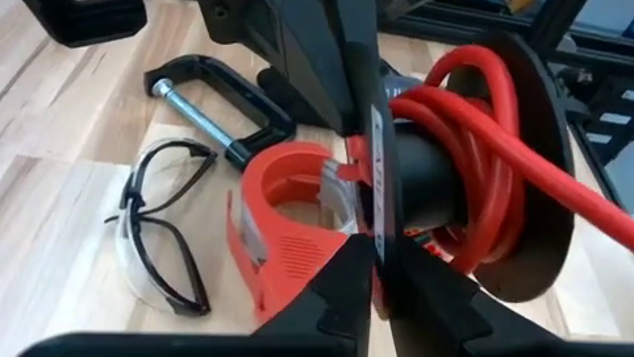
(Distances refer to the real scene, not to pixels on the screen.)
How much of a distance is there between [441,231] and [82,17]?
14.9 cm

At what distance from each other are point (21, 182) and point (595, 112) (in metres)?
0.72

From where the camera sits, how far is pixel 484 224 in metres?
0.10

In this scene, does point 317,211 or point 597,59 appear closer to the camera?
point 317,211

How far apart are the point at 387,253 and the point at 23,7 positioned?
0.54 meters

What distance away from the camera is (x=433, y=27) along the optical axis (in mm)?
554

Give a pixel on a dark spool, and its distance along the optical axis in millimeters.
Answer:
[438, 190], 110 millimeters

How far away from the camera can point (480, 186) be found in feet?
0.34

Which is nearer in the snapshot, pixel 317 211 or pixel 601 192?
pixel 317 211

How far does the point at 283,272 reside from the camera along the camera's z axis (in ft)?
0.81

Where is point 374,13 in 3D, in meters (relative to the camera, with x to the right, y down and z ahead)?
(0.016, -0.044, 0.115)

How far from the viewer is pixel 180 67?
1.372 feet

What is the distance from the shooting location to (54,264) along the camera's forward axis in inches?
11.32

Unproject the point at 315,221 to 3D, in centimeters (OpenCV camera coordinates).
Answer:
(-0.1, 3.5, 34.3)

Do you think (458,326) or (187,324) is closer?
(458,326)

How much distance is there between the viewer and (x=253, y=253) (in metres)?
0.27

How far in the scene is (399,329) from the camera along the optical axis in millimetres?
86

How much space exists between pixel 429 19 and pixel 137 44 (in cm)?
36.7
